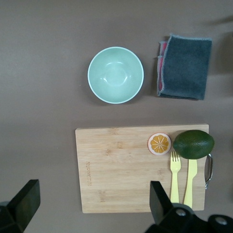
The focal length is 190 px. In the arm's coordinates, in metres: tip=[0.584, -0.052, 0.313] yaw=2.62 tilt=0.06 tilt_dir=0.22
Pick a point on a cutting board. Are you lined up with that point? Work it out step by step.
Cutting board: at (117, 165)
Going straight down, the gripper lands at: (109, 121)
Gap right in the picture: about 0.020 m
Gap up in the picture: about -0.114 m
Picture right, in the arm's axes = (cos(yaw), sin(yaw)) = (cos(2.62), sin(2.62)) = (-0.867, 0.498)
Picture up, in the arm's axes = (-sin(yaw), cos(yaw)) = (-0.498, -0.867)
Move = gap right * picture right + gap up * picture up = 0.020 * (-0.867, 0.498) + (-0.114) * (-0.498, -0.867) = (0.039, 0.109) m
Target = tip + move = (0.584, -0.052) + (0.039, 0.109) = (0.623, 0.057) m
Distance to move = sqrt(0.039^2 + 0.109^2) = 0.116 m
Lined up (within 0.02 m)? 0.116 >= 0.02, so no
